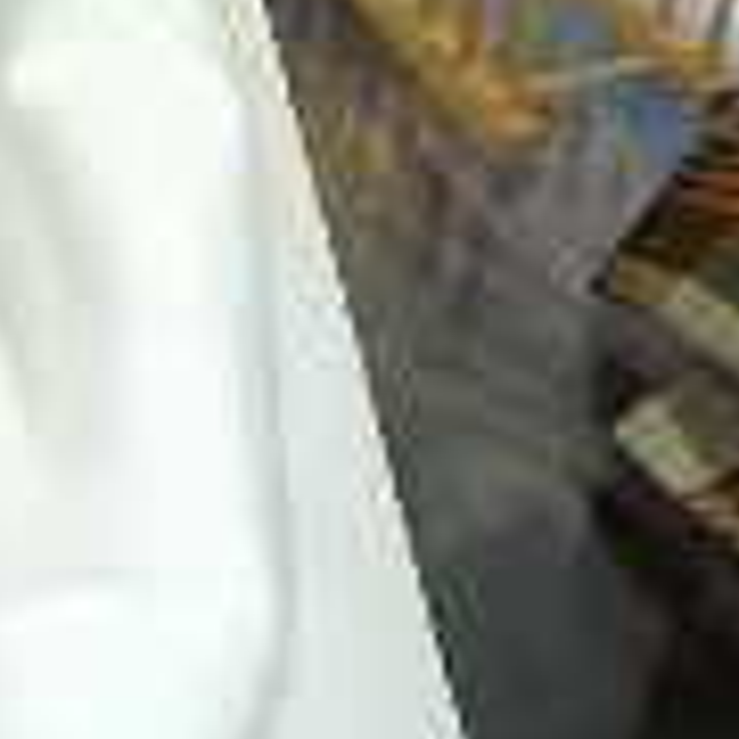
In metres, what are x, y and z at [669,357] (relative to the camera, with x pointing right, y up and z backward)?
(0.122, 0.003, -0.809)

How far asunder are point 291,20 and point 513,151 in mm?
154

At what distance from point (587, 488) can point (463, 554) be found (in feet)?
0.221

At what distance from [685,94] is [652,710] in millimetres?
427

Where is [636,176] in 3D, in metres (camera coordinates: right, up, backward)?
(0.124, 0.089, -0.948)

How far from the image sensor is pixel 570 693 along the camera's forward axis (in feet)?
2.209

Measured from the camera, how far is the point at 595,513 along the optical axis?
0.755 metres

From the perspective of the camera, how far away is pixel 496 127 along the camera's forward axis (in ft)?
3.184

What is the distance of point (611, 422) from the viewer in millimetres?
795

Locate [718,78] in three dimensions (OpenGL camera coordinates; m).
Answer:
(0.172, 0.143, -1.016)

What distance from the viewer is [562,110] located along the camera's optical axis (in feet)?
3.247

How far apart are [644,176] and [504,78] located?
0.333 ft

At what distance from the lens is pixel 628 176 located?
3.109ft

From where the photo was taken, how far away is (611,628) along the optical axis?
0.704 meters

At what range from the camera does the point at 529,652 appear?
2.251 ft

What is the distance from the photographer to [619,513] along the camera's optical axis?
755 millimetres
